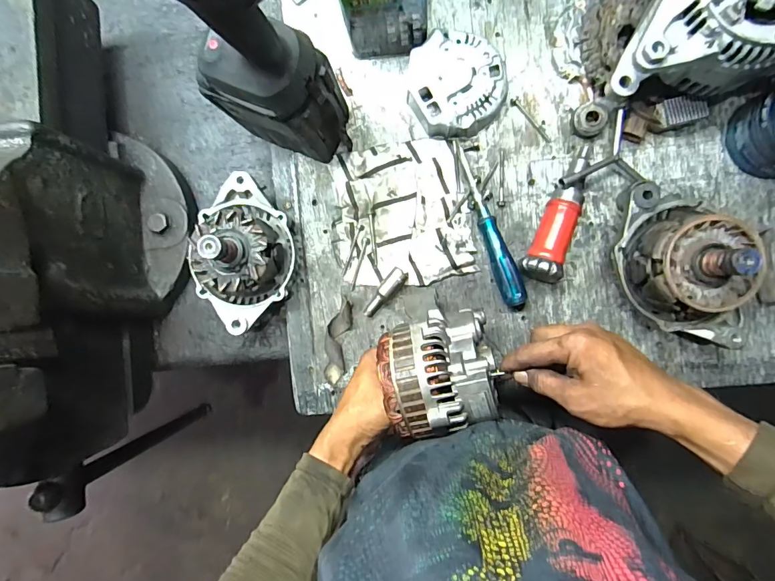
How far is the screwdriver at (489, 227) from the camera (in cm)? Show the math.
Opposite edges: (455, 143), (524, 306)
Actual span parallel to the image plane ≈ 20.4 cm
Span in pixels = √((524 - 455)² + (306 - 143)²) = 177 px
Focal length ≈ 430 px
Distance from the camera = focal length · actual span / span in pixels = 430 · 20.4 / 177 = 49.6 cm
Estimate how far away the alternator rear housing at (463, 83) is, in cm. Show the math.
Opposite edges: (456, 31), (456, 137)
Actual span parallel to the image plane ≈ 12.2 cm
Span in pixels = 137 - 31 = 106 px
Distance from the camera = focal length · actual span / span in pixels = 430 · 12.2 / 106 = 49.5 cm
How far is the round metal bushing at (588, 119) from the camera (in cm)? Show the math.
Opposite edges: (590, 101), (590, 138)
Actual span parallel to the image plane ≈ 4.1 cm
Span in pixels = 138 - 101 = 37 px
Distance from the camera = focal length · actual span / span in pixels = 430 · 4.1 / 37 = 47.6 cm
